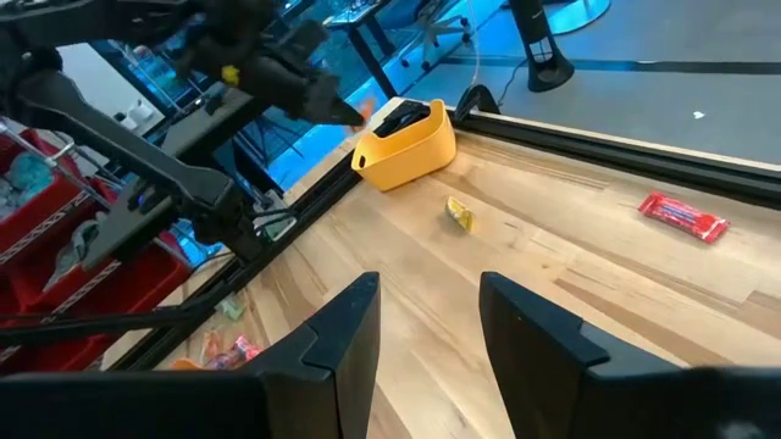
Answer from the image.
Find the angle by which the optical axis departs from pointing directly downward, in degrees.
56

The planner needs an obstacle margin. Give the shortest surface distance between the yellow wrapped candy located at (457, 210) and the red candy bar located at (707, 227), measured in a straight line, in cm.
16.7

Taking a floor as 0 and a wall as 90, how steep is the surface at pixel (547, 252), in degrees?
0

